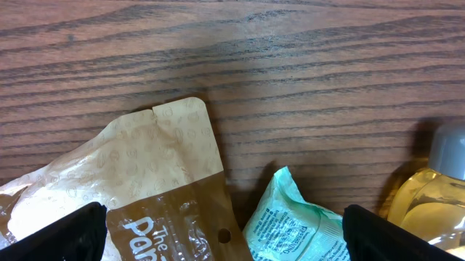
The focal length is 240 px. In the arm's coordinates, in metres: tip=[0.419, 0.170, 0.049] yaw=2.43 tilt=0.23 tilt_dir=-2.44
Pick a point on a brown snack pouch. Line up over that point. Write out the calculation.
Brown snack pouch: pixel (144, 170)
Where the gripper would land: (228, 181)
Error right in the picture ≈ -0.042 m
Error up in the picture ≈ 0.010 m
Picture right, in the arm's axes = (cos(yaw), sin(yaw)) = (cos(2.43), sin(2.43)) = (-0.757, 0.653)
Picture up, in the arm's axes = (-sin(yaw), cos(yaw)) = (-0.653, -0.757)
Move = error right · picture right + error up · picture up = -0.042 · (-0.757, 0.653) + 0.010 · (-0.653, -0.757) = (0.025, -0.035) m
Goal = tip + move = (0.419, 0.170) + (0.025, -0.035) = (0.444, 0.135) m
Length of the move = √(0.025² + (-0.035)²) = 0.043 m
Lined up before the move (within 0.02 m)? 0.043 ≥ 0.02, so no
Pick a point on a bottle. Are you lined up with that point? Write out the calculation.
Bottle: pixel (426, 211)
Where the gripper would land: (228, 181)
Error right in the picture ≈ 0.105 m
Error up in the picture ≈ -0.013 m
Picture right, in the arm's axes = (cos(yaw), sin(yaw)) = (cos(2.43), sin(2.43)) = (-0.757, 0.653)
Picture up, in the arm's axes = (-sin(yaw), cos(yaw)) = (-0.653, -0.757)
Move = error right · picture right + error up · picture up = 0.105 · (-0.757, 0.653) + (-0.013) · (-0.653, -0.757) = (-0.071, 0.078) m
Goal = tip + move = (0.419, 0.170) + (-0.071, 0.078) = (0.348, 0.248) m
Length of the move = √((-0.071)² + 0.078²) = 0.105 m
Lined up (within 0.02 m)? 0.105 ≥ 0.02, so no
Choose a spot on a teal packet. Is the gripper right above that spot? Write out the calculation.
Teal packet: pixel (293, 230)
Where the gripper would land: (228, 181)
Error right in the picture ≈ 0.034 m
Error up in the picture ≈ -0.022 m
Picture right, in the arm's axes = (cos(yaw), sin(yaw)) = (cos(2.43), sin(2.43)) = (-0.757, 0.653)
Picture up, in the arm's axes = (-sin(yaw), cos(yaw)) = (-0.653, -0.757)
Move = error right · picture right + error up · picture up = 0.034 · (-0.757, 0.653) + (-0.022) · (-0.653, -0.757) = (-0.011, 0.039) m
Goal = tip + move = (0.419, 0.170) + (-0.011, 0.039) = (0.408, 0.209) m
Length of the move = √((-0.011)² + 0.039²) = 0.041 m
Lined up (within 0.02 m)? 0.041 ≥ 0.02, so no
